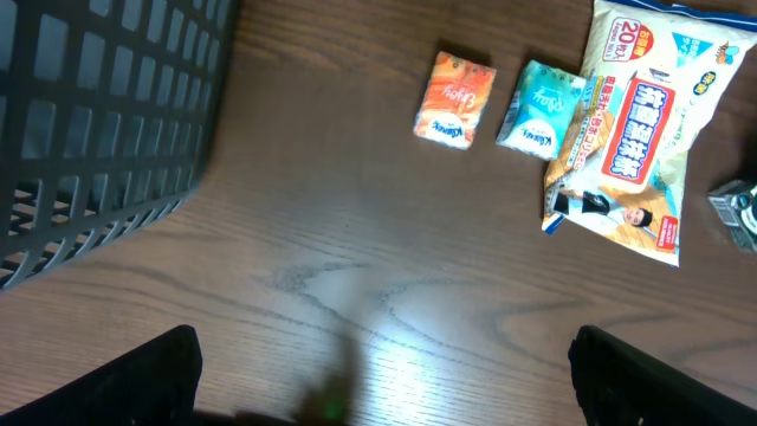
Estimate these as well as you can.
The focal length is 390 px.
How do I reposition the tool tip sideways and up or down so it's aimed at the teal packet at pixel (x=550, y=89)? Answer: right: 14.3 centimeters, up: 2.4 centimeters
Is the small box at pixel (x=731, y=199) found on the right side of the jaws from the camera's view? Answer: yes
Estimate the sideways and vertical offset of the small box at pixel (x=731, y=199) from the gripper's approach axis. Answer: right: 31.7 centimeters, down: 6.8 centimeters
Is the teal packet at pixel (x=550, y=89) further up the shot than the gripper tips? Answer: yes
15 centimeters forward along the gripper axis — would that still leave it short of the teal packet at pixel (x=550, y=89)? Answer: yes
